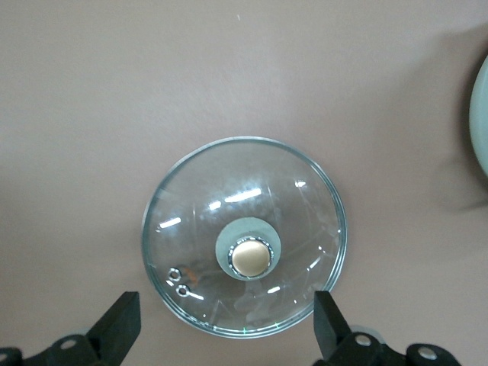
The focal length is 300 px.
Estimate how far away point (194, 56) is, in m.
0.32
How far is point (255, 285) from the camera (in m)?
0.34
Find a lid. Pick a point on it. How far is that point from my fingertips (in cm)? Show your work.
Where the fingertips would meet: pixel (227, 298), depth: about 16.4 cm
Lid: pixel (245, 223), depth: about 28.6 cm
Forward = object depth - fingertip depth = 28.6 - 16.4 = 12.2 cm
Right of the fingertips: about 0.9 cm
Down from the fingertips: about -2.7 cm
Distance = sqrt(forward^2 + right^2 + down^2) = sqrt(12.2^2 + 0.9^2 + (-2.7)^2) = 12.5 cm
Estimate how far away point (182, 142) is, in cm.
32.5
